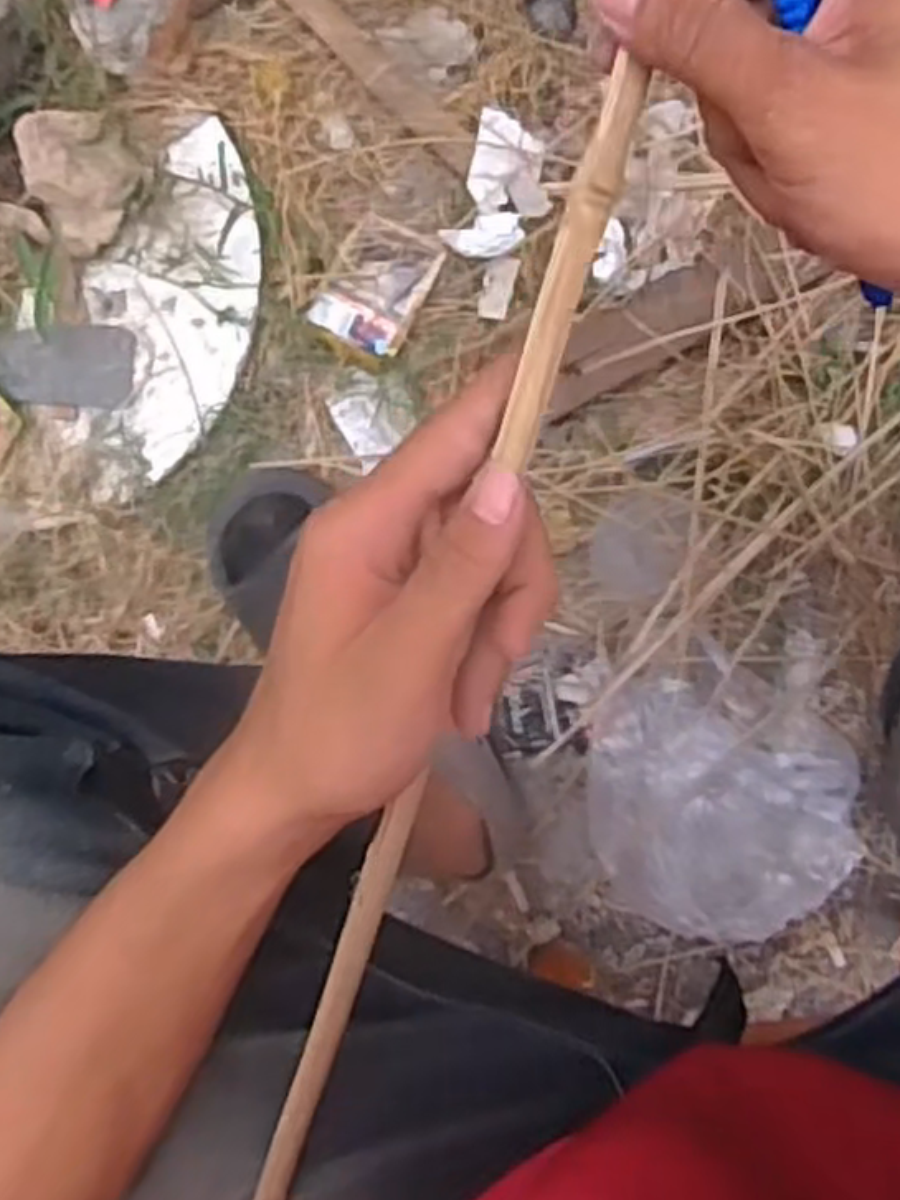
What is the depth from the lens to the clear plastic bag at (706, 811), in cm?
80.2
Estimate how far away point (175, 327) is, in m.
0.82
